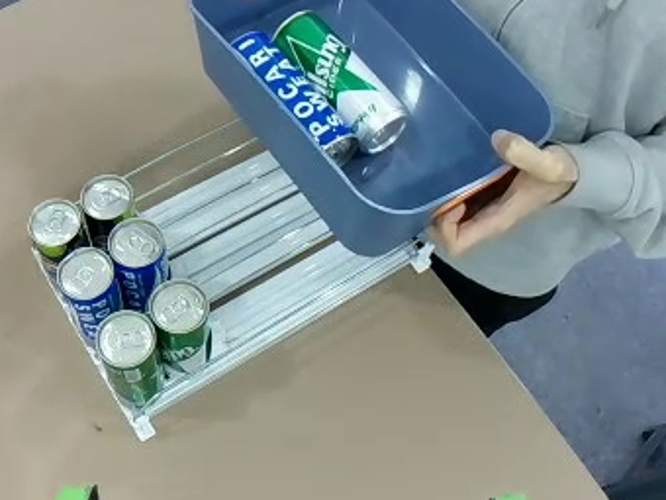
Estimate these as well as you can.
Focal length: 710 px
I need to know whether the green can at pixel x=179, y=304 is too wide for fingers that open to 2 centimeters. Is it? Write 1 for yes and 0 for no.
1
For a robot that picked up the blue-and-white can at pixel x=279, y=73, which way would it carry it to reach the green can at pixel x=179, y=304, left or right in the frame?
left
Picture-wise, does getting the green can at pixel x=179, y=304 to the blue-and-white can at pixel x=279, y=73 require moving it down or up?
up
